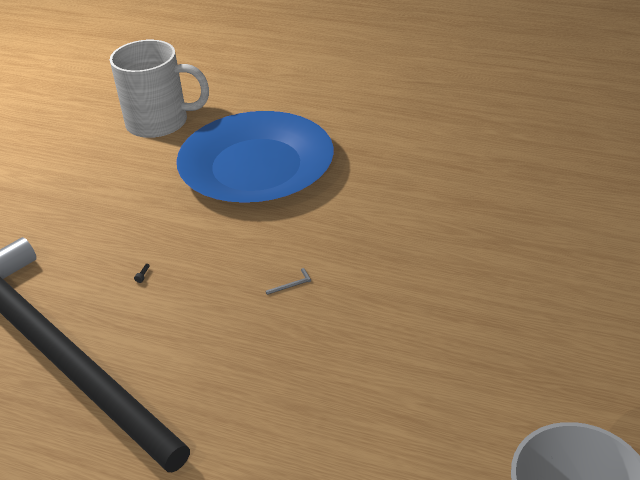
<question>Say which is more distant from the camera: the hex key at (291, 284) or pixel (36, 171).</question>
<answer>pixel (36, 171)</answer>
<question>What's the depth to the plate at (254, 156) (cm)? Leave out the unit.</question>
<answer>99.1</answer>
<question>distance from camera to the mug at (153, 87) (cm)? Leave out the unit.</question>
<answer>99.7</answer>
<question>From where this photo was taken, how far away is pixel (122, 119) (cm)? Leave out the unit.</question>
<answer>107.4</answer>
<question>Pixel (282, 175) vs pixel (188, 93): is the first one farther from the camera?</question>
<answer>no</answer>
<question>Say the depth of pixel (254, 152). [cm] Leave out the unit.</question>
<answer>99.8</answer>
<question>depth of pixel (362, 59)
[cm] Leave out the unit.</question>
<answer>115.8</answer>
